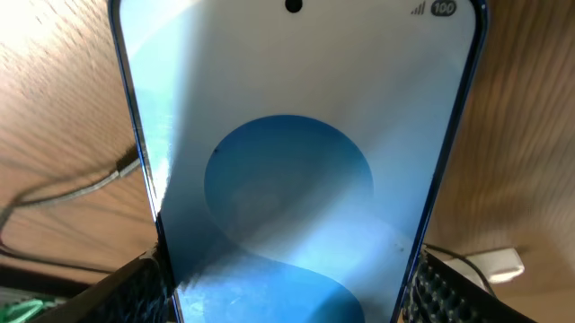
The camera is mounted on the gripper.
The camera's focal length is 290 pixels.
Looking through the wrist camera, do I go up or down to face the phone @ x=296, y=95 head-on? Tell me briefly.

Looks like up.

Relative to my fingertips, how far to the side is the phone? I need it in inches. Tell me briefly.

Maybe 0.1 inches to the right.

